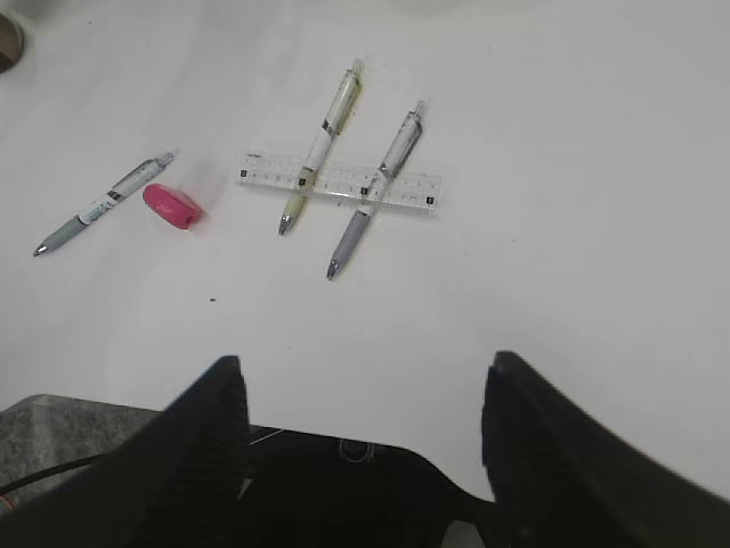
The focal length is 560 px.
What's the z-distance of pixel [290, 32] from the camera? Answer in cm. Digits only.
46
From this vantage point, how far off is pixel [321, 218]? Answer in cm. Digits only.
43
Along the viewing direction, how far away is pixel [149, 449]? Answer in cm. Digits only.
8
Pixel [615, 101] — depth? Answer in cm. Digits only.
39
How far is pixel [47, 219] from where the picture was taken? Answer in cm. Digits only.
50
